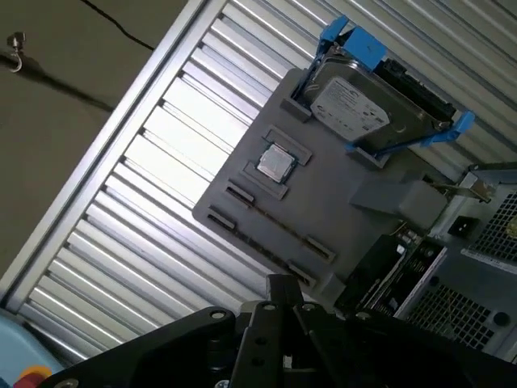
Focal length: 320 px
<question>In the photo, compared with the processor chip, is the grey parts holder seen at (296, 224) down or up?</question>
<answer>down</answer>
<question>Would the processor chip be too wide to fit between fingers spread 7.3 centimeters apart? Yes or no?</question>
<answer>no</answer>
